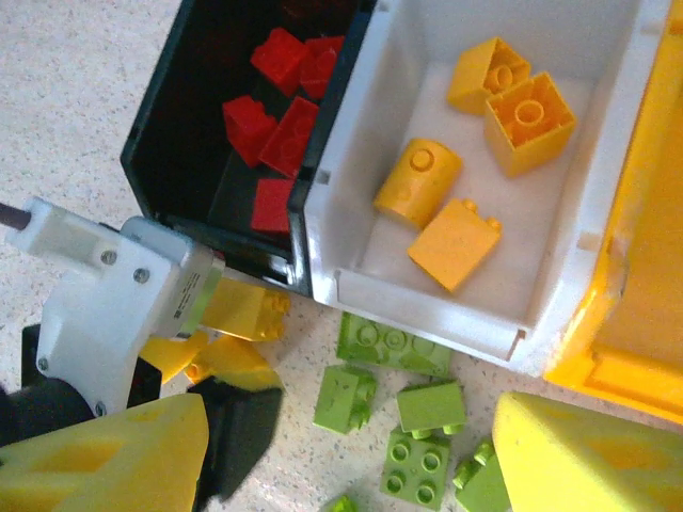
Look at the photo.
Say whether the black bin at (172, 128) sits closer to the lens than the white bin at (352, 181) does.
Answer: no
Next: the yellow bin at (640, 268) or the spot at pixel (294, 415), which is closer to the camera?
Answer: yellow bin at (640, 268)
Guess how far the spot at pixel (243, 454) is from the lens. Measure in meters. Round it. Leave out the unit.
Answer: 0.20
What's the depth to the spot at pixel (327, 116)? Measure in meters. Round it. Leave out the unit.
Answer: 0.20
Give me the depth of the spot at pixel (212, 475). Measure in meters. Round it. Leave out the unit.
Answer: 0.18
What's the camera's distance to the spot at pixel (218, 186)? Measure in meters. Round it. Leave out the unit.
Answer: 0.30
